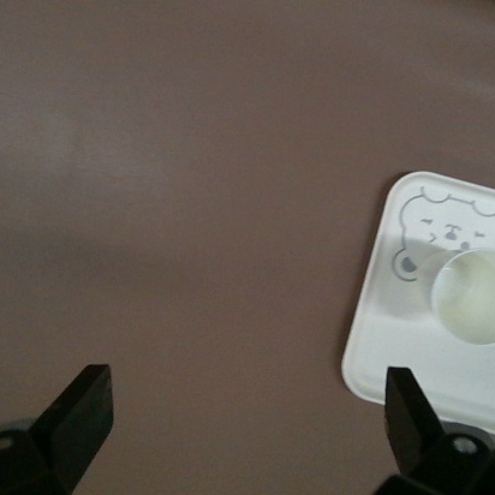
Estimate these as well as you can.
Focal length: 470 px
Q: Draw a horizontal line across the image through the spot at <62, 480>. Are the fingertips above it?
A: Yes.
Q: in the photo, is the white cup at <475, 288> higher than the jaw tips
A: Yes.
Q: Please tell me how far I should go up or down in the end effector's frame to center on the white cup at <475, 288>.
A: Move 0.031 meters down.
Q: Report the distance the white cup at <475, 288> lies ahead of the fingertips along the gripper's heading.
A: Still 0.271 meters.
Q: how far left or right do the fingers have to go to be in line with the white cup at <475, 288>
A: Estimate: 0.195 meters to the right.
